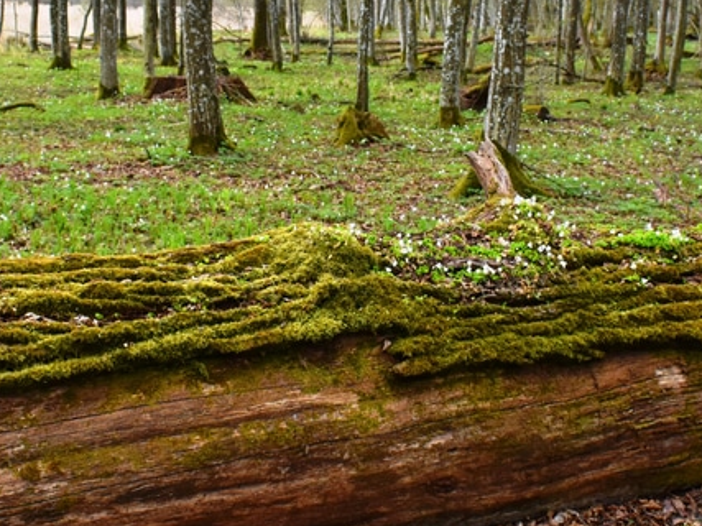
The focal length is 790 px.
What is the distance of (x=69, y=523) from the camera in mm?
3416

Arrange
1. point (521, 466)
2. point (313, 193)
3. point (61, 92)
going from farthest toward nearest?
point (61, 92) → point (313, 193) → point (521, 466)

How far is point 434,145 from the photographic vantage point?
14.0 metres

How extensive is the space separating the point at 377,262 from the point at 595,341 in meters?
1.22

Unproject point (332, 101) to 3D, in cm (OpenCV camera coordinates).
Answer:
(-43, -402, 1912)

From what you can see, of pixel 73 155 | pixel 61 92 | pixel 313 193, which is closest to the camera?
pixel 313 193

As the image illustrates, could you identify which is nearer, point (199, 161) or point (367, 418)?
point (367, 418)

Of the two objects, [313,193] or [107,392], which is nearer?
[107,392]

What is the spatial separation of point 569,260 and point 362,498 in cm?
190

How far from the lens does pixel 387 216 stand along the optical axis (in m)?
9.12

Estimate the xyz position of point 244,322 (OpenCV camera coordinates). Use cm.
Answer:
(-51, 28, 386)

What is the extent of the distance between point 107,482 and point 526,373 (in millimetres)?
2036

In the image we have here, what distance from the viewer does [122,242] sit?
8303 millimetres

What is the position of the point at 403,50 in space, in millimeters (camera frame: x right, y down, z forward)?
(2004, -8106, 29176)

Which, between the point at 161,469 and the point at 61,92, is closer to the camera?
the point at 161,469

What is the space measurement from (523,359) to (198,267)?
1.81 meters

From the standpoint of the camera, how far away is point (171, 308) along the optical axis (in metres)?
3.95

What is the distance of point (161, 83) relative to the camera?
19.2 m

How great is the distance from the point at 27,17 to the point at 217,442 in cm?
6232

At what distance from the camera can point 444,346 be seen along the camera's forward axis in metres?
3.97

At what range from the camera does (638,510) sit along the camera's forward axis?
414 cm

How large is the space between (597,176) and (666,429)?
8016 millimetres

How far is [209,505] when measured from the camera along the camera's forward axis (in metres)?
3.58
